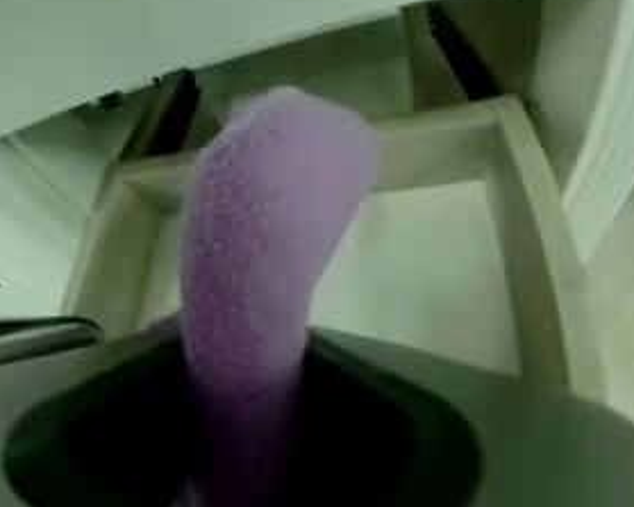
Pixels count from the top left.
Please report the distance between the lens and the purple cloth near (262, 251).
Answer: 3.2 inches.
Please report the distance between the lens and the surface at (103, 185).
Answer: 7.8 inches.
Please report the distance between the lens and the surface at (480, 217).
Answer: 7.5 inches.
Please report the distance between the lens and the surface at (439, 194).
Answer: 7.8 inches.
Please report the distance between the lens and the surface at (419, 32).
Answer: 14.0 inches.
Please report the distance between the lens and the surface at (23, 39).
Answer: 3.0 inches.
